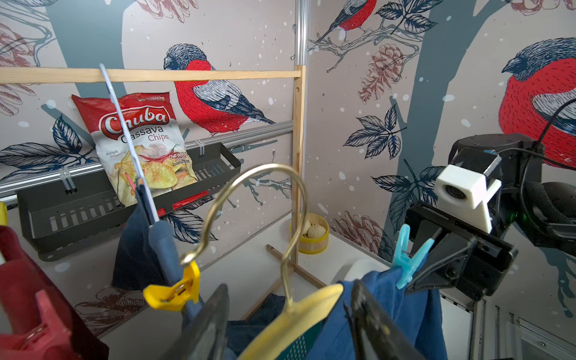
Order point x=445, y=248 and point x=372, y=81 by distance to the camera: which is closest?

point x=445, y=248

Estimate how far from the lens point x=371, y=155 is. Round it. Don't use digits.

seventy-three centimetres

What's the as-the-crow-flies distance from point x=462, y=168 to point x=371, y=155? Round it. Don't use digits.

fifty-six centimetres

